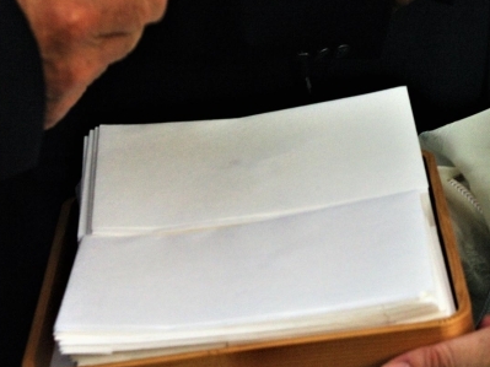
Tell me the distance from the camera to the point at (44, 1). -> About 85.0 centimeters.
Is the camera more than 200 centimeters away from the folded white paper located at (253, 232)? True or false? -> False.
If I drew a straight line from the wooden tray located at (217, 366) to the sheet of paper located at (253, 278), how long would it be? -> About 5.7 centimeters.
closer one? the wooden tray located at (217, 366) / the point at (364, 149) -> The wooden tray located at (217, 366).
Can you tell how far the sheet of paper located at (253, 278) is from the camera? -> About 81.5 centimeters.
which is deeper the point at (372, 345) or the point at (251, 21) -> The point at (251, 21).
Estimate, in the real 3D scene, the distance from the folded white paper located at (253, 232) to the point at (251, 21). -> About 25.0 centimeters.
